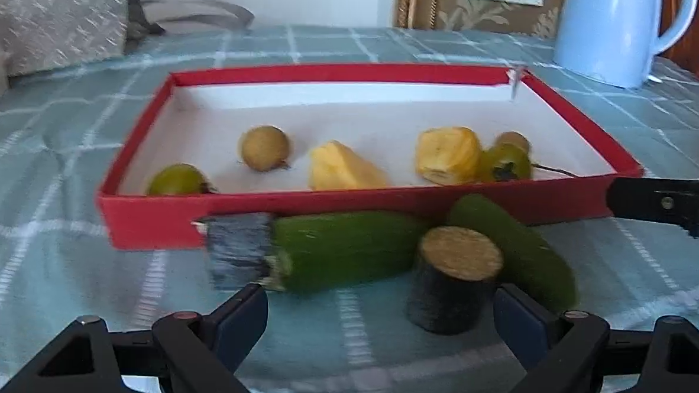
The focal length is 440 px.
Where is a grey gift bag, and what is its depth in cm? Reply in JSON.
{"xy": [55, 19], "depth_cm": 40.1}
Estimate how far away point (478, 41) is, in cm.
64.9
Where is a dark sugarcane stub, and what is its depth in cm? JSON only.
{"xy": [460, 265], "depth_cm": 16.8}
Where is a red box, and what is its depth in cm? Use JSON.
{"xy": [433, 96], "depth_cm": 38.8}
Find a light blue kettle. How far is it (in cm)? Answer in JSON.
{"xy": [608, 29], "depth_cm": 52.8}
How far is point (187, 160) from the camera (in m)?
0.273
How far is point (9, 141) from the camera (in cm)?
28.0
